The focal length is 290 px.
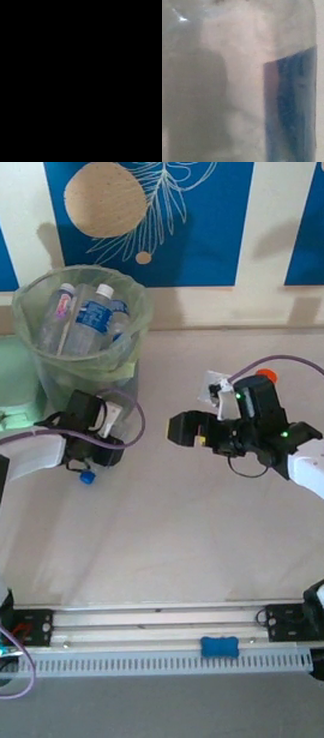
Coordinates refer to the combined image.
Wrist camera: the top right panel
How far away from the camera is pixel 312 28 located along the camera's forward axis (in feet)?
0.40

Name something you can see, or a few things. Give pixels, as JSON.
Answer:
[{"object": "clear blue-labelled plastic bottle", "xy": [212, 104]}]

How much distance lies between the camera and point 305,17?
121 mm

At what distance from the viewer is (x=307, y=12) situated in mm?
122

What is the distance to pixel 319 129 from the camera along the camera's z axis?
0.396 ft

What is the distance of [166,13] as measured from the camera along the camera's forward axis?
99 mm

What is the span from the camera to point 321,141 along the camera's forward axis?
121 millimetres
